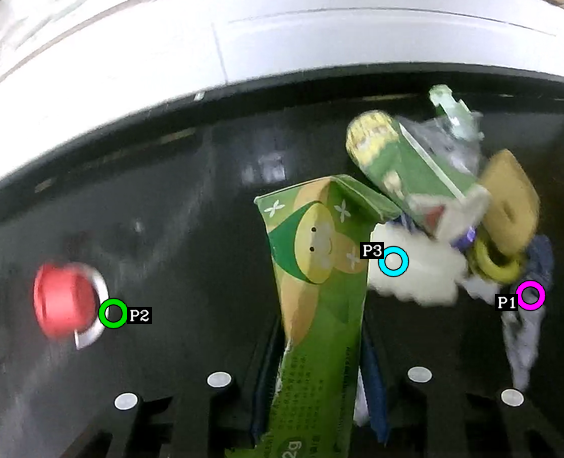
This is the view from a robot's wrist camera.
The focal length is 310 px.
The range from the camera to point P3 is 8.4 inches.
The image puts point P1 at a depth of 7.6 inches.
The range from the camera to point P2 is 10.0 inches.
